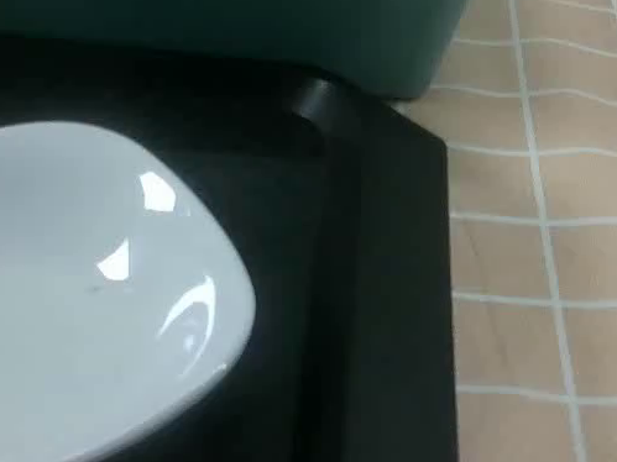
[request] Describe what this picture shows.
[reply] A glossy white dish with rounded corners sits on a black tray, with a dark green object behind it and a beige checked surface to the right.
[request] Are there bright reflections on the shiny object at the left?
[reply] Yes, there are.
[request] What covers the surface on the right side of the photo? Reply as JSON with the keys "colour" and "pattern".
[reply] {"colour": "beige or light peach", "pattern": "white grid lines"}
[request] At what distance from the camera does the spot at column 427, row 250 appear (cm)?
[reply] 30.8
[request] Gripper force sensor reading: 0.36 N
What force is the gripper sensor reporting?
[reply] 0.36 N
